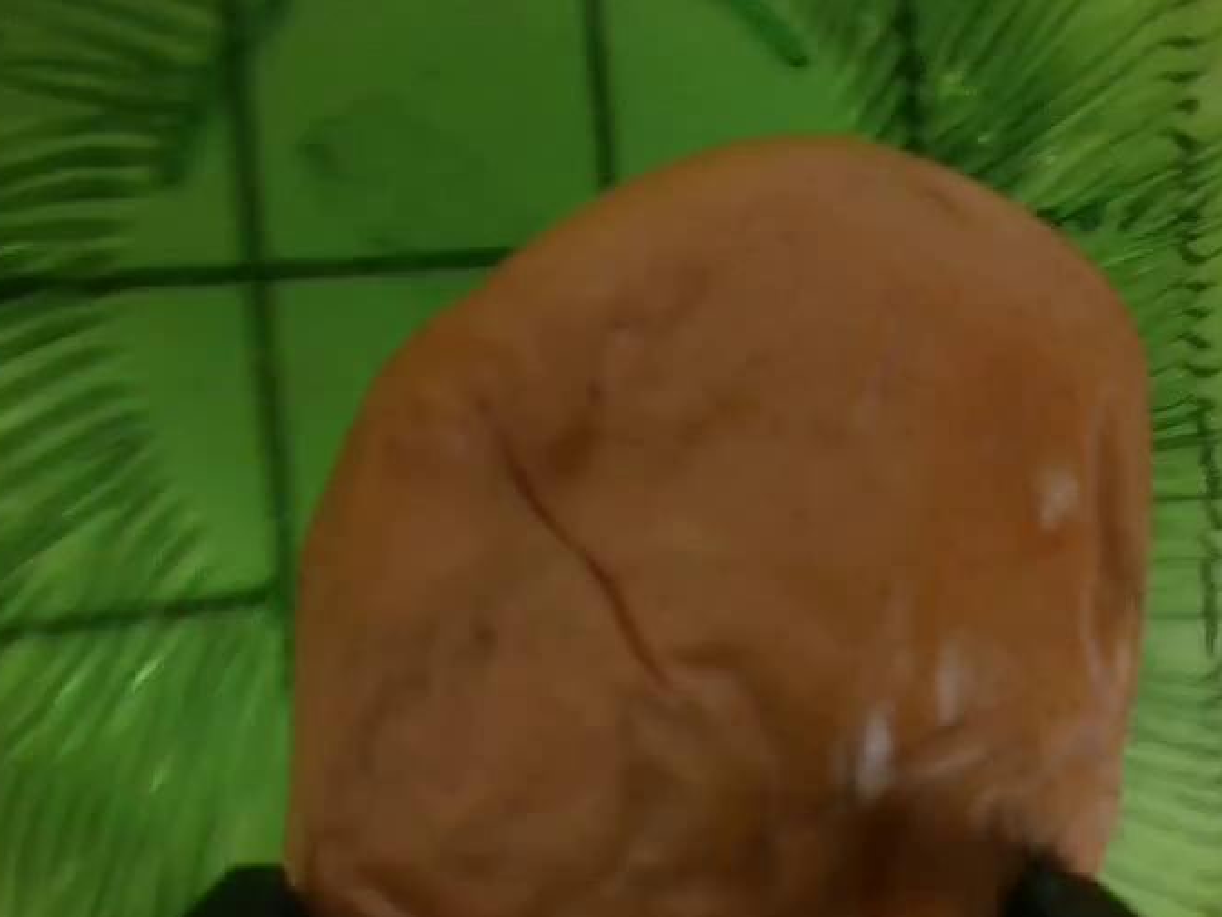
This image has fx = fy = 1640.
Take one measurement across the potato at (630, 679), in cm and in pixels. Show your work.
True size: about 5.7 cm
Endpoints: (295, 668), (1131, 697)
Size in pixels = sqrt((1131 - 295)^2 + (697 - 668)^2) = 837 px
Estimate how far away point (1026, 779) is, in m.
0.108
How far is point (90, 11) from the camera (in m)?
0.195
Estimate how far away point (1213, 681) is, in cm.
24.0
